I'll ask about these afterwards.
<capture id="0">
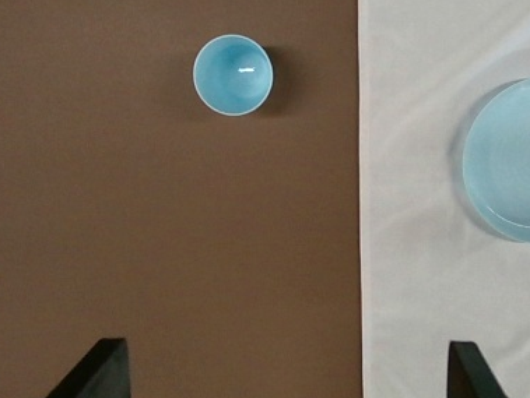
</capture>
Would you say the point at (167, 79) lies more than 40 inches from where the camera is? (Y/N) N
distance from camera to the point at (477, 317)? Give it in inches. 24.3 inches from the camera.
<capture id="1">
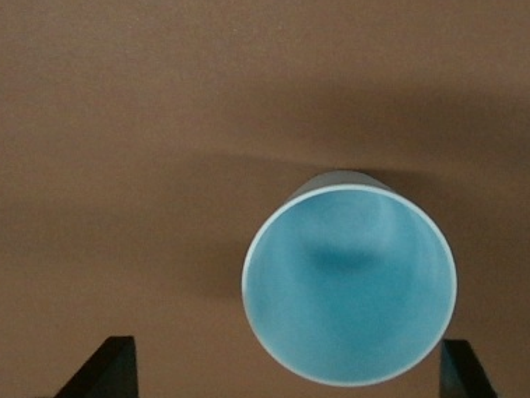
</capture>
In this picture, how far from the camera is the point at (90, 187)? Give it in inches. The depth is 11.1 inches.
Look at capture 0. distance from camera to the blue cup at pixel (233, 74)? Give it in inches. 23.2 inches.
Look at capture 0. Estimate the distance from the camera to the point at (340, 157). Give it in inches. Somewhere near 23.6 inches.
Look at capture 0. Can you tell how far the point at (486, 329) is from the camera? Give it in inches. Close to 24.3 inches.
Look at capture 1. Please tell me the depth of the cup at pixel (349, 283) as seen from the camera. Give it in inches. 10.5 inches.
